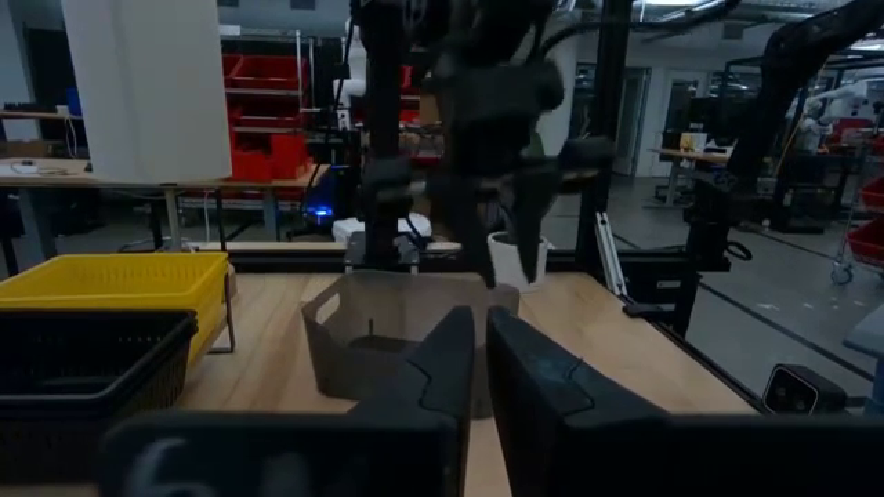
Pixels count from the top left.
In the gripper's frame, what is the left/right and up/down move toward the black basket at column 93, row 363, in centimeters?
left: 29.2 centimeters, down: 14.8 centimeters

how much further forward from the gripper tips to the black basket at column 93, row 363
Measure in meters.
0.203 meters

